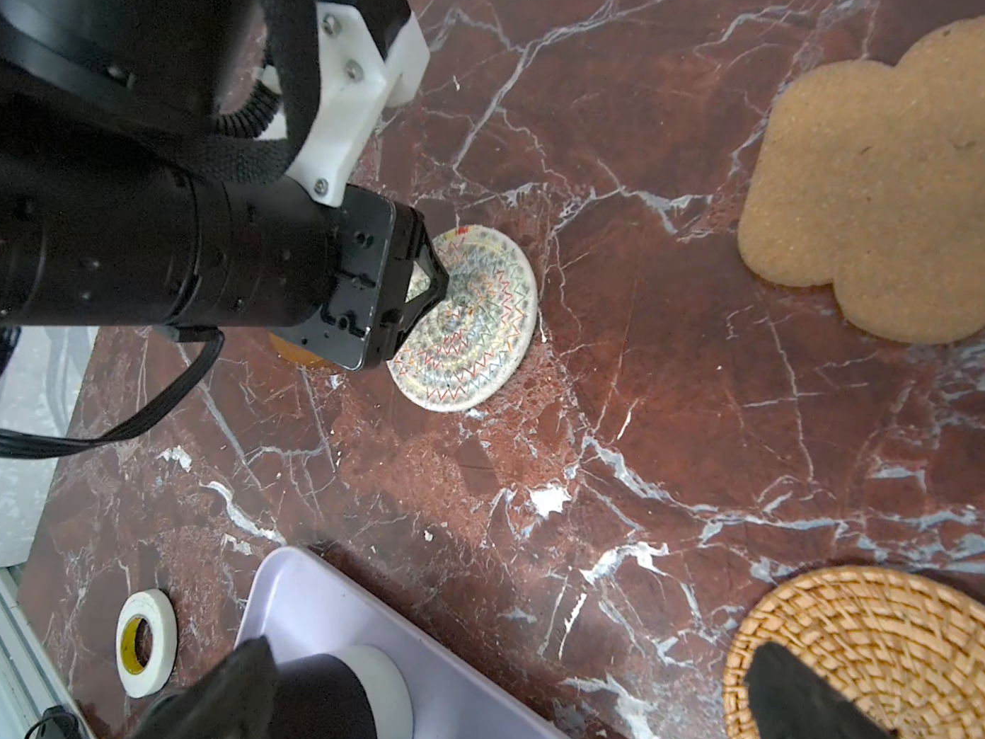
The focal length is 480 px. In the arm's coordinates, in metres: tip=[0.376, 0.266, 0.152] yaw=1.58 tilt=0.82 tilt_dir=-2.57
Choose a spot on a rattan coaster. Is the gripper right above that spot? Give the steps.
Rattan coaster: pixel (948, 673)
Where the gripper would land: (654, 567)
Error right in the image ≈ 0.097 m
Error up in the image ≈ -0.026 m
Image right, in the arm's axes = (cos(yaw), sin(yaw)) = (cos(1.58), sin(1.58)) = (-0.009, 1.000)
Image up, in the arm's axes = (-sin(yaw), cos(yaw)) = (-1.000, -0.009)
Move = error right · image right + error up · image up = 0.097 · (-0.009, 1.000) + (-0.026) · (-1.000, -0.009) = (0.025, 0.097) m
Goal = tip + move = (0.376, 0.266) + (0.025, 0.097) = (0.401, 0.363) m
Distance to move = √(0.025² + 0.097²) = 0.100 m
Lined up (within 0.02 m)? 0.100 ≥ 0.02, so no
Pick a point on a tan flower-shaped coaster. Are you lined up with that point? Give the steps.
Tan flower-shaped coaster: pixel (939, 192)
Where the gripper would land: (654, 567)
Error right in the image ≈ 0.115 m
Error up in the image ≈ 0.134 m
Image right, in the arm's axes = (cos(yaw), sin(yaw)) = (cos(1.58), sin(1.58)) = (-0.009, 1.000)
Image up, in the arm's axes = (-sin(yaw), cos(yaw)) = (-1.000, -0.009)
Move = error right · image right + error up · image up = 0.115 · (-0.009, 1.000) + 0.134 · (-1.000, -0.009) = (-0.135, 0.114) m
Goal = tip + move = (0.376, 0.266) + (-0.135, 0.114) = (0.241, 0.380) m
Distance to move = √((-0.135)² + 0.114²) = 0.177 m
Lined up (within 0.02 m)? 0.177 ≥ 0.02, so no
